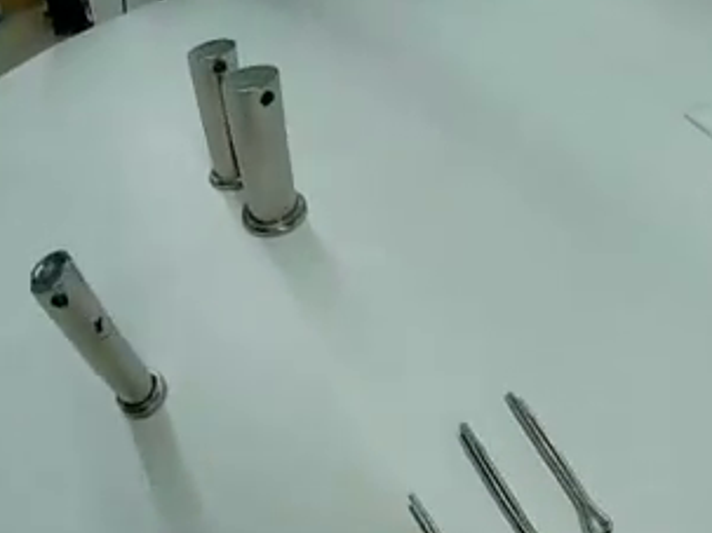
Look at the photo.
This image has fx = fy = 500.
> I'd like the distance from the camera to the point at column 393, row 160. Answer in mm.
227
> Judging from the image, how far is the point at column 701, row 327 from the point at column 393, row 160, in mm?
152
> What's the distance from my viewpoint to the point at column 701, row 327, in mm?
159
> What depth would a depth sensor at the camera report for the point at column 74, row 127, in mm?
278
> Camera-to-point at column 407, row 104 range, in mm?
261
